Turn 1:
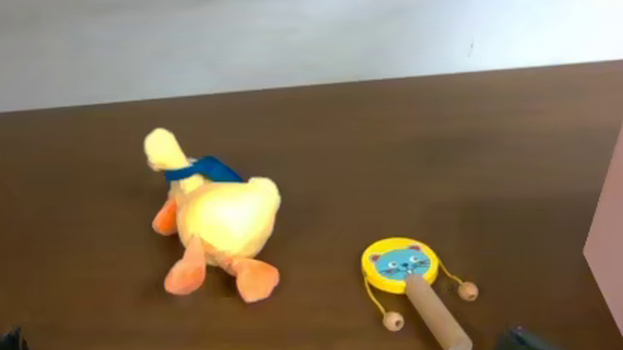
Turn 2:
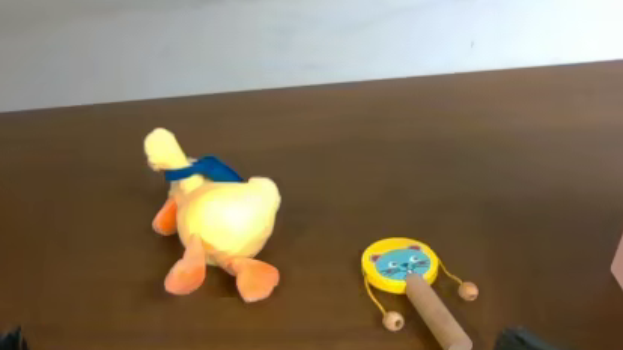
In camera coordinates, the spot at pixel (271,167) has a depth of 18.5 inches.
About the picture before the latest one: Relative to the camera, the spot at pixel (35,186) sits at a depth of 18.9 inches.
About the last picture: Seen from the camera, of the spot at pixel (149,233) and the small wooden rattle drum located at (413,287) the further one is the spot at pixel (149,233).
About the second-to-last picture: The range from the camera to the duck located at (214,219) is 12.9 inches.
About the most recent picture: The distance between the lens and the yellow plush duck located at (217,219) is 12.9 inches.
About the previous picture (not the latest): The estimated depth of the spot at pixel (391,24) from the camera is 23.1 inches.
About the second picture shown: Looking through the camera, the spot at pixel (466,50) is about 23.6 inches away.
